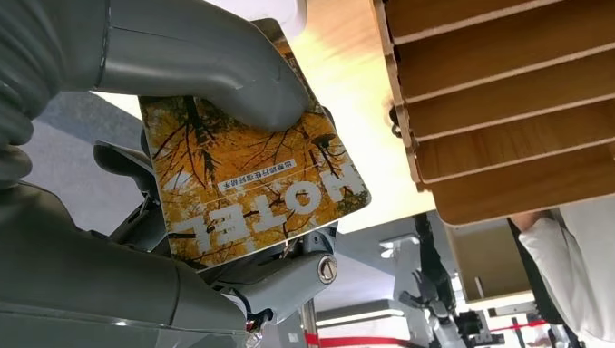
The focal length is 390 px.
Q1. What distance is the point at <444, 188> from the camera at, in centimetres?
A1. 23.6 centimetres

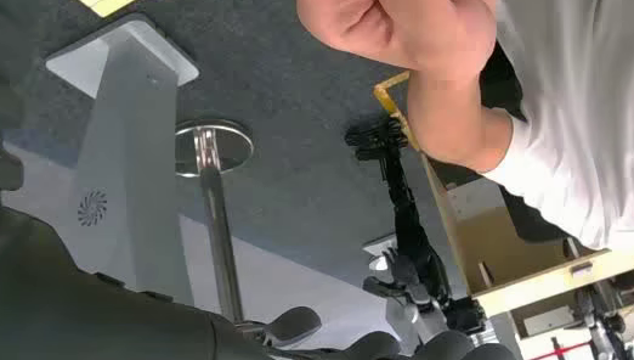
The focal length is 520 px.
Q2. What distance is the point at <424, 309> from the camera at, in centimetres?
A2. 159.6 centimetres

